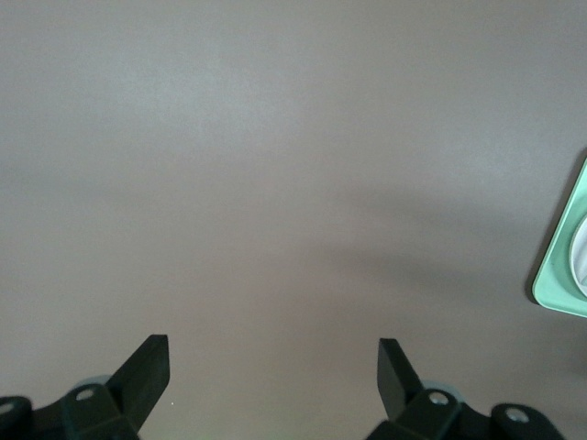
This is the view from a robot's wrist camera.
The vector from the tray at <561, 275> to the spot at <164, 251> has a length of 635 millimeters.
Out of the spot at <404, 43> and the spot at <164, 251>, the one further from the camera is the spot at <164, 251>.
The estimated distance from the spot at <27, 336> to the spot at <404, 43> is 785 millimeters.
The actual distance between the spot at <573, 213> and the spot at <355, 282> is close to 346 millimeters.
The spot at <355, 282> lies at roughly 578 millimeters from the camera.
Checking the spot at <27, 336> against the spot at <424, 129>, the one with less depth is the spot at <424, 129>.
Relative to the camera, the spot at <109, 49> sits at a depth of 515 millimeters.
